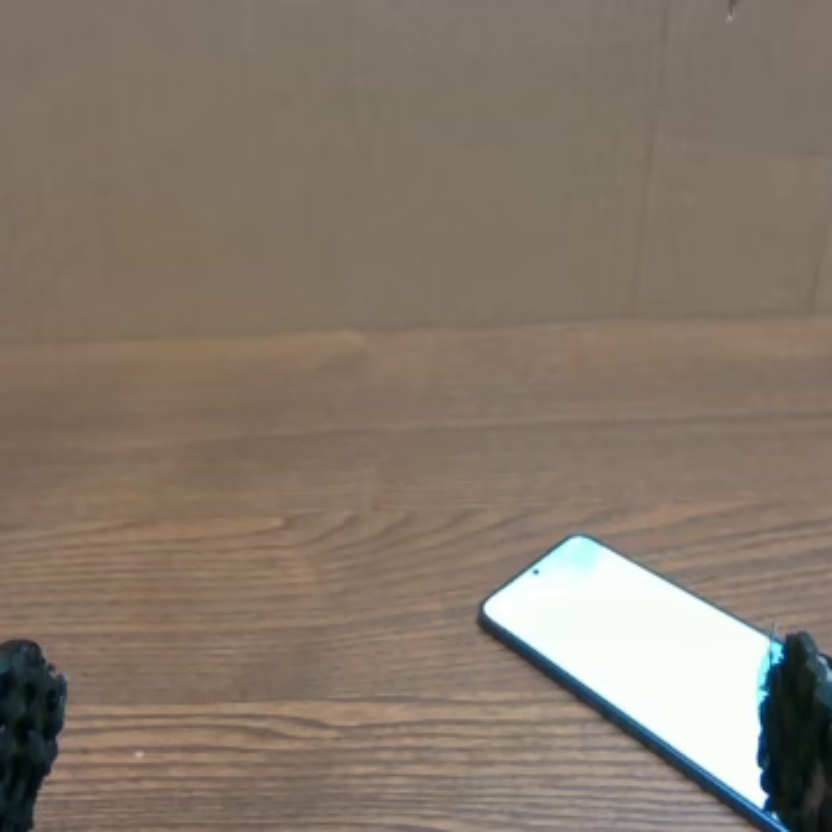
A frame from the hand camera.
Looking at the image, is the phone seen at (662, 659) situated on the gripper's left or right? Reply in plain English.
Compared with the jaws, the phone seen at (662, 659) is off to the right.
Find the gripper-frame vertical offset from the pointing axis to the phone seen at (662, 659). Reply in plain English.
In the gripper's own frame, the vertical correction needed to align with the phone seen at (662, 659) is 152 mm down.
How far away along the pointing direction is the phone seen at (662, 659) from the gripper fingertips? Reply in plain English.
The axial distance from the jaws to the phone seen at (662, 659) is 161 mm.
